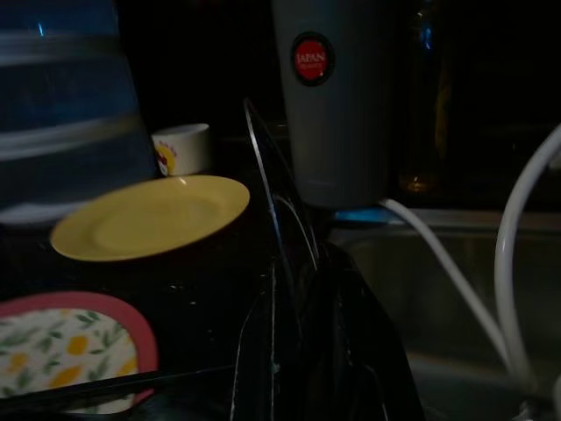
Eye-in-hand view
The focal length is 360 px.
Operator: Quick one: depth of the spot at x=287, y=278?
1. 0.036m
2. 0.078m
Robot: 2
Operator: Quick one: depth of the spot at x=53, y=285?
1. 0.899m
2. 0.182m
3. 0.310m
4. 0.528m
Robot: 3
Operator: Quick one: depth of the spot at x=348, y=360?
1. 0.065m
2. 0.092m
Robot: 1
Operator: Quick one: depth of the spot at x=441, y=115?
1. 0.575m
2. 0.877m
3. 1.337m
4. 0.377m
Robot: 4
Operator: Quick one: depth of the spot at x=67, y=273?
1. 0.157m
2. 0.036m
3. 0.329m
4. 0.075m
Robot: 3
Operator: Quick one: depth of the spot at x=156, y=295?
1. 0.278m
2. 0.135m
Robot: 1
